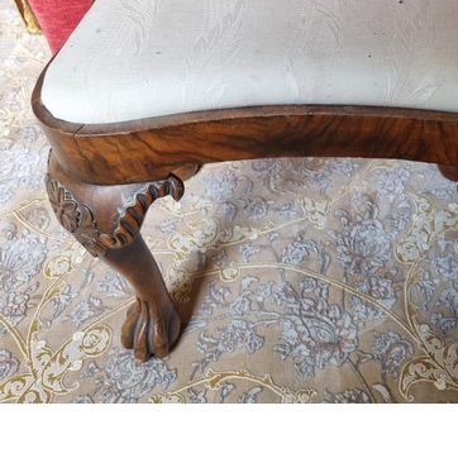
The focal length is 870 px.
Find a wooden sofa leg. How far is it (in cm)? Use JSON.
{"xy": [123, 248], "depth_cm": 94.1}
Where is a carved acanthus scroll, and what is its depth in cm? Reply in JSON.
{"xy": [122, 219], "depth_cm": 88.8}
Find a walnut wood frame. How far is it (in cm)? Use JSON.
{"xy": [453, 142], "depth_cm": 85.4}
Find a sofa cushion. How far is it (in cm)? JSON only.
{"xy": [319, 22], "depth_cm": 87.7}
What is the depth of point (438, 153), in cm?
86.7
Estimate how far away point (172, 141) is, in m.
0.859
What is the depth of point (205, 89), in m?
0.836
